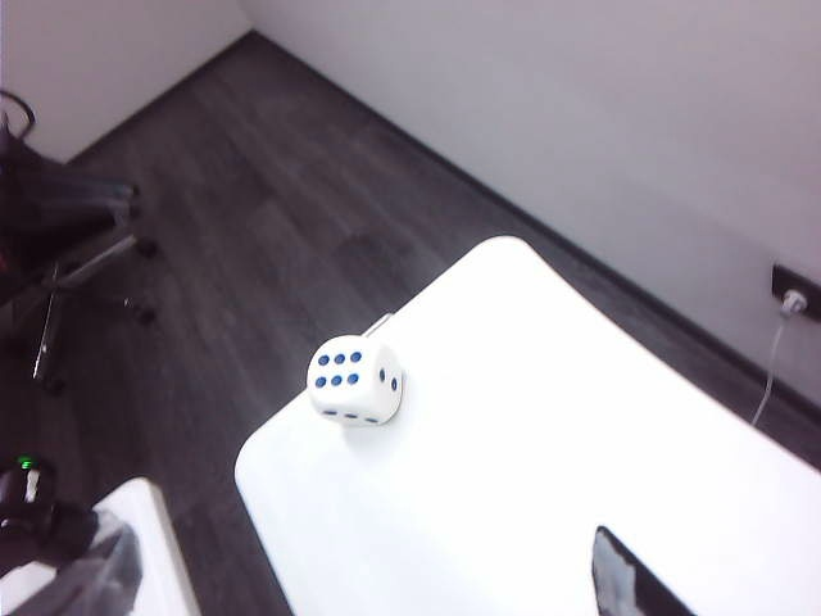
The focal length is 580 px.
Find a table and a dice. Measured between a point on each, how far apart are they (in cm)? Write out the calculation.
Table: at (538, 448), depth ≈ 59.0 cm
Dice: at (355, 383), depth ≈ 62.1 cm
Difference across the image ≈ 19.7 cm
Depth difference = 62.1 − 59.0 = 3.1 cm
Straight-line distance = √(difference across the image² + depth difference²) = √(19.7² + 3.1²) = 19.9 cm
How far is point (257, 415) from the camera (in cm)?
178.6
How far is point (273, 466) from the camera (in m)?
0.699
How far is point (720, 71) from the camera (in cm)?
74.2
